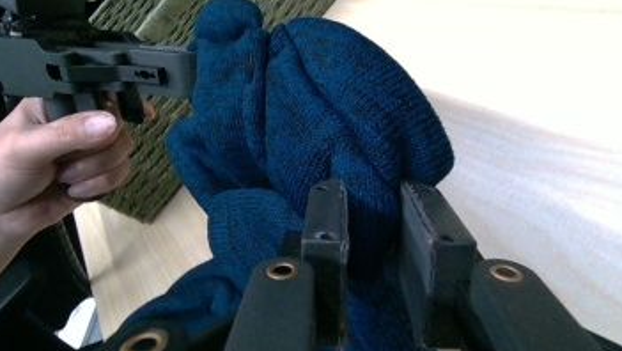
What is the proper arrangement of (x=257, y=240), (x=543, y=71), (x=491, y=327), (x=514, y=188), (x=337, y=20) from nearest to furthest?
(x=491, y=327)
(x=257, y=240)
(x=514, y=188)
(x=543, y=71)
(x=337, y=20)

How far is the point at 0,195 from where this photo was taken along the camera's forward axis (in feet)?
0.807

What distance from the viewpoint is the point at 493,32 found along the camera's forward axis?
26.1cm

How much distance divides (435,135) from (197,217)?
29.3cm

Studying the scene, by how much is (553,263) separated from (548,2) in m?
0.178

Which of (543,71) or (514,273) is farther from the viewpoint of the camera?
(543,71)

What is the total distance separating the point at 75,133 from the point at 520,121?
252 millimetres

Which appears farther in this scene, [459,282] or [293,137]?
[293,137]

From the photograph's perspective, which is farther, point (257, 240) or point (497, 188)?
point (497, 188)

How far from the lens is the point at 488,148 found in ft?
0.720

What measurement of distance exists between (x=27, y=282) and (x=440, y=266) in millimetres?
544

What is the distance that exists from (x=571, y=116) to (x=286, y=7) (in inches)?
11.31

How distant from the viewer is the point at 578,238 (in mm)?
169

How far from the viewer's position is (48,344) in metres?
0.498

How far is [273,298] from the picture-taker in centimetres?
6.3

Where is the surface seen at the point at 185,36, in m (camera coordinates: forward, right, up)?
(0.354, -0.112, 0.125)

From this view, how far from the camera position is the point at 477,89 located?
245 mm

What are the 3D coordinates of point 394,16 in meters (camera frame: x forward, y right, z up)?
(0.339, 0.074, 0.141)

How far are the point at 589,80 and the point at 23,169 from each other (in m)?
0.327

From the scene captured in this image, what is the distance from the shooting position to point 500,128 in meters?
0.221

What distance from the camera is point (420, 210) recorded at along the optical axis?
8.4cm

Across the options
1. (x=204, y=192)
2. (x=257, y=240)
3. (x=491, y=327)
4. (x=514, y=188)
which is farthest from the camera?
(x=514, y=188)

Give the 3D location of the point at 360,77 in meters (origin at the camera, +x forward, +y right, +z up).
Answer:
(0.111, 0.014, 0.028)
